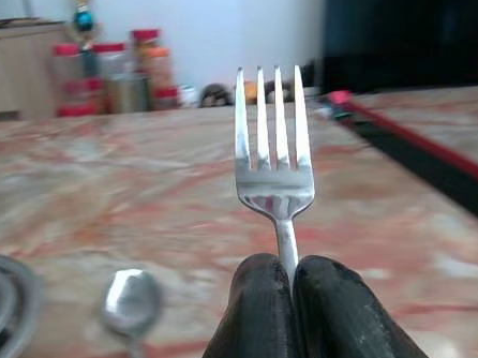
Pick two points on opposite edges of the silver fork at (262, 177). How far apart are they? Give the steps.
True size ≈ 2.3 cm
Edges: (235, 181), (312, 172)
Size in the image = √((312 - 235)² + (181 - 172)²) = 78 px
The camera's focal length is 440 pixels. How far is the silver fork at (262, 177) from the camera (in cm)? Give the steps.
Depth = focal length × true size / size in the image = 440 × 2.3 / 78 = 13.0 cm
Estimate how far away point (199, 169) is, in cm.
56.0
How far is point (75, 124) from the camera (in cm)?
81.8
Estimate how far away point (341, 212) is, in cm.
42.9
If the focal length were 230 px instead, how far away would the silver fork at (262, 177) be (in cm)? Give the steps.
Depth = focal length × true size / size in the image = 230 × 2.3 / 78 = 6.8 cm
